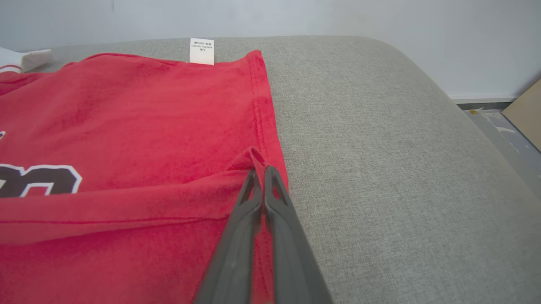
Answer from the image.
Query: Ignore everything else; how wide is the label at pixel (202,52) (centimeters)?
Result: ~2.6 centimeters
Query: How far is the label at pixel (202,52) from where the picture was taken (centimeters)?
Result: ~22.4 centimeters
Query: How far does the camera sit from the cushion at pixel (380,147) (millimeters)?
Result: ~185 millimeters
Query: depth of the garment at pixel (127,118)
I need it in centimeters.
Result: ~17.5 centimeters
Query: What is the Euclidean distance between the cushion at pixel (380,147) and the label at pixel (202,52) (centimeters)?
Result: ~20.7 centimeters
